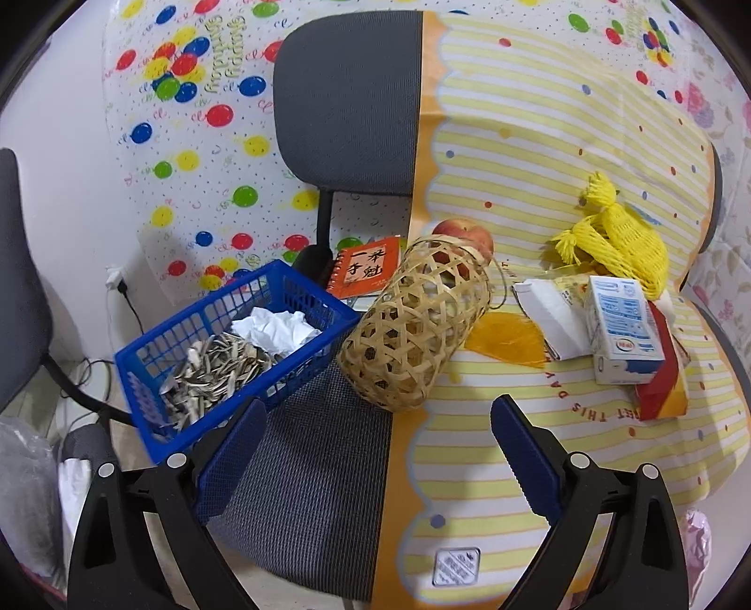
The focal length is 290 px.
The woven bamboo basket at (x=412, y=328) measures 0.068 m across.
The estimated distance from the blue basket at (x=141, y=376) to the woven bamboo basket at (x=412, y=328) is 0.213 m.
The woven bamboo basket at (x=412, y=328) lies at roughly 0.183 m from the camera.
